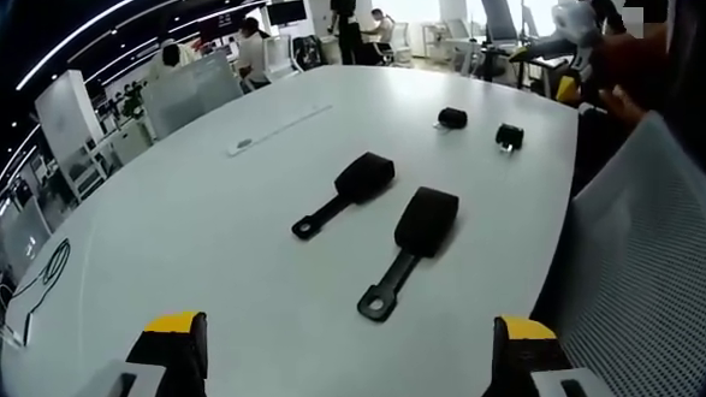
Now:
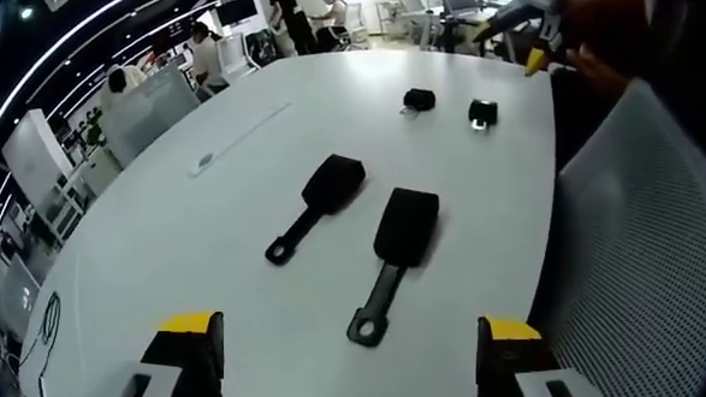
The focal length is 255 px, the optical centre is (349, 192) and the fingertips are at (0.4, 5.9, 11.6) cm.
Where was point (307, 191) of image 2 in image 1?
[339, 181]
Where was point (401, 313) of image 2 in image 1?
[411, 295]
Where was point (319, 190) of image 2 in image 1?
[350, 181]
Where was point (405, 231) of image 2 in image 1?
[424, 225]
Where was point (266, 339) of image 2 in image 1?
[278, 304]
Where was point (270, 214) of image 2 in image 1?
[300, 197]
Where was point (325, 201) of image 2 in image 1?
[354, 191]
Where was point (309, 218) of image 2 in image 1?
[338, 204]
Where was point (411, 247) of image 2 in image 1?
[428, 240]
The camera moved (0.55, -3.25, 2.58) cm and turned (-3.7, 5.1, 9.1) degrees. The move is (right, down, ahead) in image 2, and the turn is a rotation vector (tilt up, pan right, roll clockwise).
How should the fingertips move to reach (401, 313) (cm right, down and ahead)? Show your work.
Same point in image 1: (411, 295)
Lens distortion: too large to triangulate
Depth by eye ≈ 20.5 cm
Right of the camera ≈ 4.6 cm
Down from the camera ≈ 10.7 cm
Offset = (right, down, depth) - fingertips = (4.6, 10.7, 20.5) - (0.4, 5.9, 11.6) = (4.2, 4.8, 8.9) cm
Between the fingers? no
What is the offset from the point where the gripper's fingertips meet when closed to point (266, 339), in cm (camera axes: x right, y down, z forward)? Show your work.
Same point in image 1: (278, 304)
Lens distortion: too large to triangulate
Depth by eye ≈ 20.9 cm
Right of the camera ≈ -8.1 cm
Down from the camera ≈ 14.3 cm
Offset = (right, down, depth) - fingertips = (-8.1, 14.3, 20.9) - (0.4, 5.9, 11.6) = (-8.5, 8.4, 9.3) cm
Between the fingers? no
